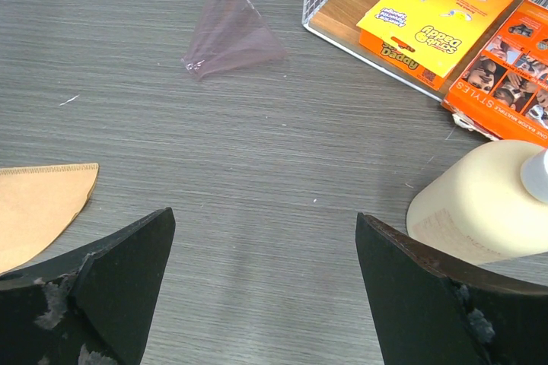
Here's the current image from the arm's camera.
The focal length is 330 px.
Question: how far sideways is the cream bottle from the tool tip
Answer: right by 14.4 centimetres

Question: How far in front of the tool tip does the cream bottle sit along the tool axis, ignoring sideways offset?
Answer: 3.3 centimetres

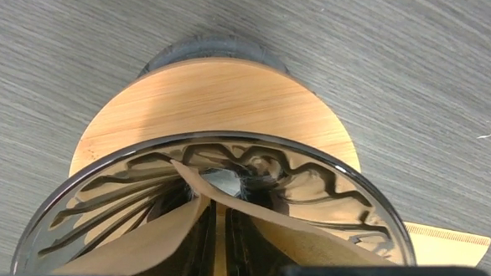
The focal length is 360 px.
Question: how far sideways is the round wooden collar at (208, 93) from the tool tip
Answer: left by 0.4 centimetres

Question: How far in front of the tool tip does the round wooden collar at (208, 93) sit along the tool axis, ignoring sideways offset?
Answer: 2.1 centimetres

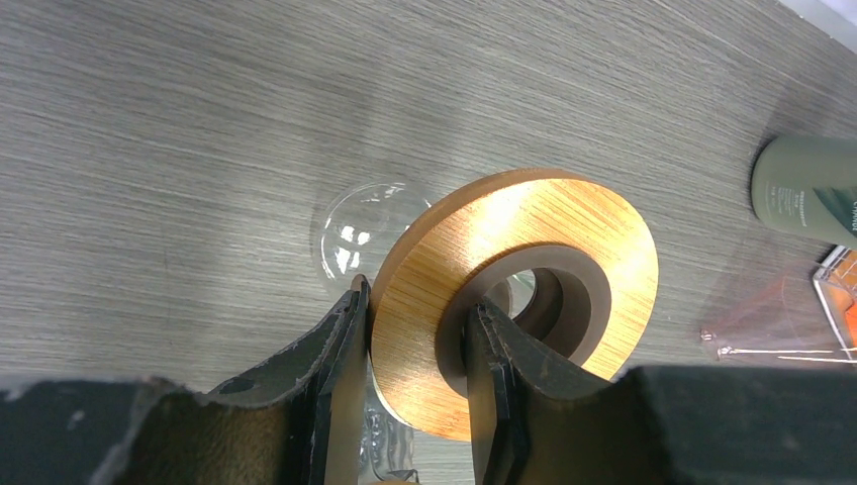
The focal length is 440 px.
Question: how far sideways is the round wooden collar from the tool tip
Answer: right by 3.4 centimetres

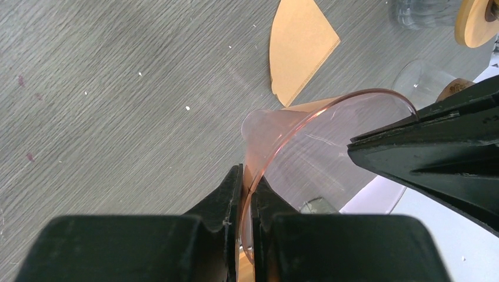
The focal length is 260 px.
Question: how far sideways is the round wooden collar from the tool tip
Answer: right by 26.1 centimetres

